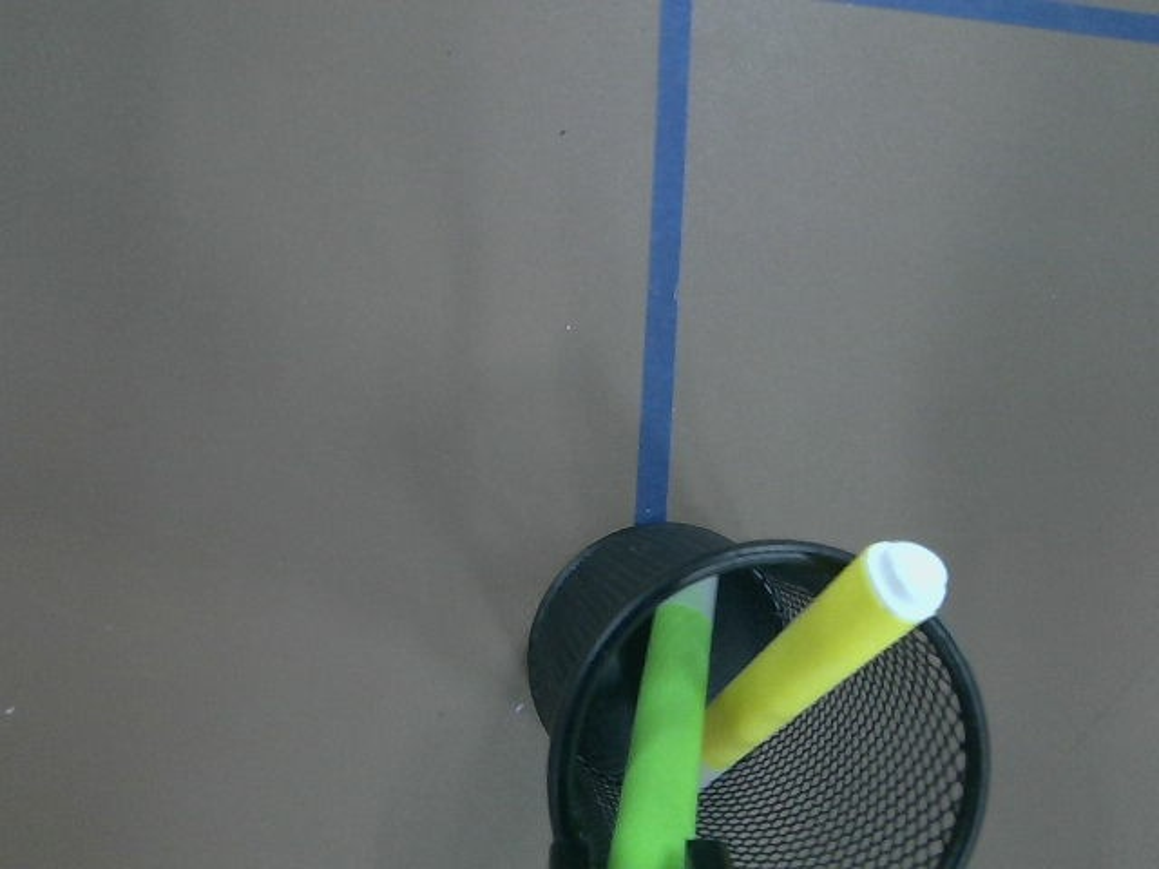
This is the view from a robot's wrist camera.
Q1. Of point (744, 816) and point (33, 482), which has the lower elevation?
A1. point (33, 482)

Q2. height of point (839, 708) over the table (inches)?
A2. 1.7 in

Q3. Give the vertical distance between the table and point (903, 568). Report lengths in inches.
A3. 4.5 in

